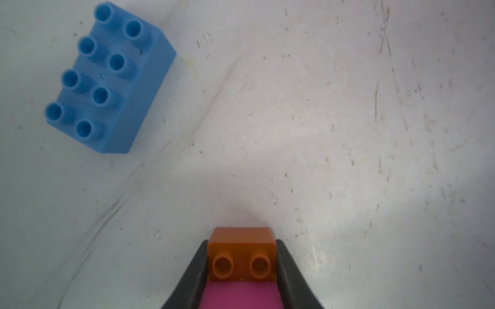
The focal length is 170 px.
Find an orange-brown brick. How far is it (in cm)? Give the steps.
Position in the image: (241, 248)
Edge pixels: (207, 254), (275, 254)
Size in the image = 275 - 207 = 68 px
Actual size ≈ 3.0 cm
Depth = focal length × actual size / size in the image = 170 × 3.0 / 68 = 7.5 cm
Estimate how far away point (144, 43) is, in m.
0.082
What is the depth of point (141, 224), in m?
0.100
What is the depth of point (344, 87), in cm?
9.9
